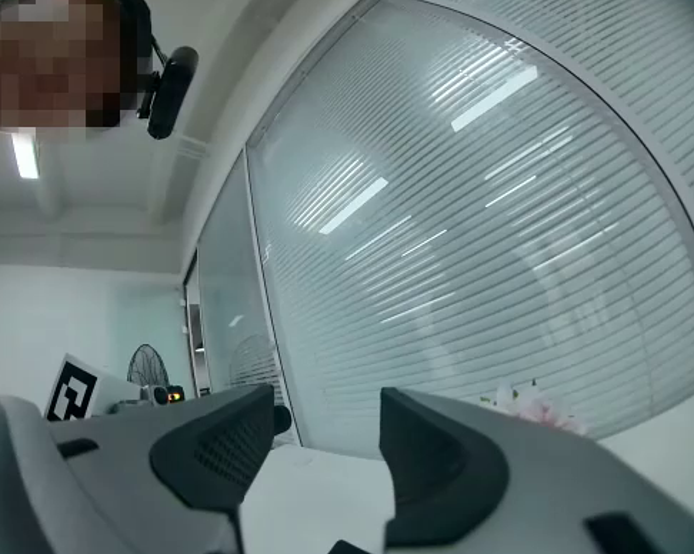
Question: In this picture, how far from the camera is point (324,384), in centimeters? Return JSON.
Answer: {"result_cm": 57.9}

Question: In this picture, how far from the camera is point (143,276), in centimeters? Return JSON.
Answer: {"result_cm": 190.0}

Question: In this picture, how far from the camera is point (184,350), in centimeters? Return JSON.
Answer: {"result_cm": 188.5}

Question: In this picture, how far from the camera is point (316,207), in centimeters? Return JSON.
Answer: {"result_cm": 65.5}

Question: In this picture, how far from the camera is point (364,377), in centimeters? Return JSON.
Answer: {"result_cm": 50.1}

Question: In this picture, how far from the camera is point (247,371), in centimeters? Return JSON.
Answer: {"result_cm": 83.1}

